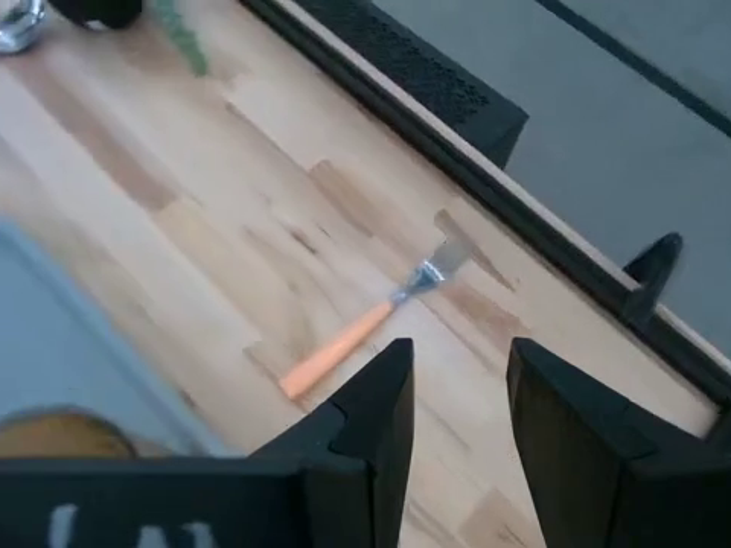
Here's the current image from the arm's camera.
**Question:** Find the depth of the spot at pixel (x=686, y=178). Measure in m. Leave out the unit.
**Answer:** 1.501

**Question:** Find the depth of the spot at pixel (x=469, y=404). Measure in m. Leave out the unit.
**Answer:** 0.394

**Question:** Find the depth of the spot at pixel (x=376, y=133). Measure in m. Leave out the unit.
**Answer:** 0.498

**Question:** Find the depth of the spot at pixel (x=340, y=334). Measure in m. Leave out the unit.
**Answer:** 0.416

